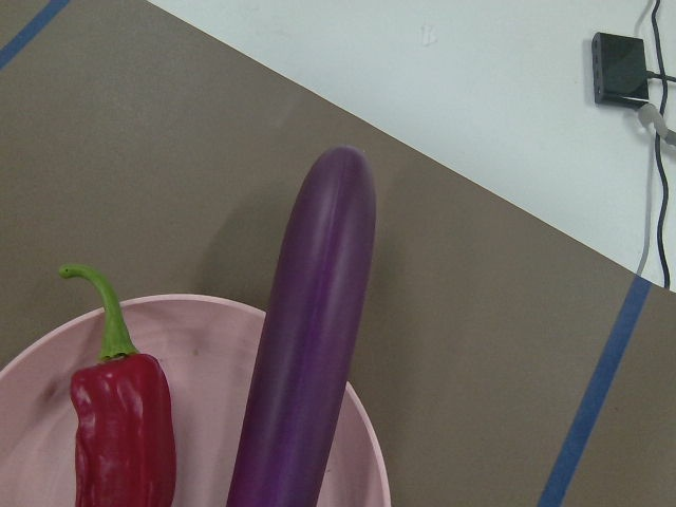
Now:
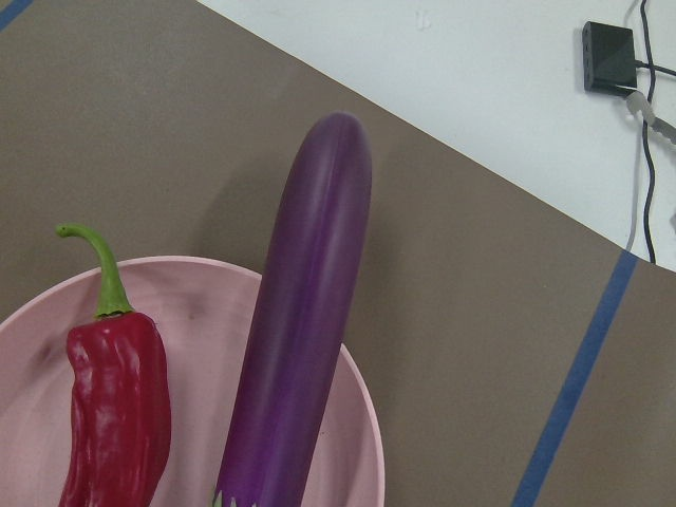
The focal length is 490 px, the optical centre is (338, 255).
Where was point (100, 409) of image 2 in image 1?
[104, 454]
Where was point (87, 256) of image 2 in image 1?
[90, 295]
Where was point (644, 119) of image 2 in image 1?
[657, 132]
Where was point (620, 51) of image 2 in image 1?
[630, 62]
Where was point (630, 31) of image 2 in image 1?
[640, 41]
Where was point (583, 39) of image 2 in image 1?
[593, 50]
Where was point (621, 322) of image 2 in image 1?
[634, 351]
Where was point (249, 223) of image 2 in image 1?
[253, 255]
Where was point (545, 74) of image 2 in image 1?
[554, 88]
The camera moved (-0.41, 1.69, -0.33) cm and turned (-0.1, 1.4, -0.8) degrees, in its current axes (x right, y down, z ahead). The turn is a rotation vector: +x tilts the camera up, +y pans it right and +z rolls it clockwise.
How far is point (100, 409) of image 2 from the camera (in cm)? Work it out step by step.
In image 1: (104, 454)
Lens distortion: small
Corrected for the turn = (104, 454) rotated by (0.1, -1.4, 0.8) degrees = (86, 452)
Shift in y = 452 - 409 = 43 px
Pixels from centre = 452 - 255 = 197 px
Depth = (focal length · move down - pixels from centre · move ahead) / shift = (490 · 1.69 - 197 · (-0.33)) / 43 = (828.1 - (-65.01)) / 43 = 893.11 / 43 = 20.8 cm
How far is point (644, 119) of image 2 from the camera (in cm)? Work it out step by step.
In image 1: (657, 132)
Lens distortion: small
Corrected for the turn = (657, 132) rotated by (0.1, -1.4, 0.8) degrees = (642, 137)
Shift in y = 137 - 119 = 18 px
Pixels from centre = 137 - 255 = -118 px
Depth = (focal length · move down - pixels from centre · move ahead) / shift = (490 · 1.69 - (-118) · (-0.33)) / 18 = (828.1 - 38.94) / 18 = 789.16 / 18 = 43.8 cm
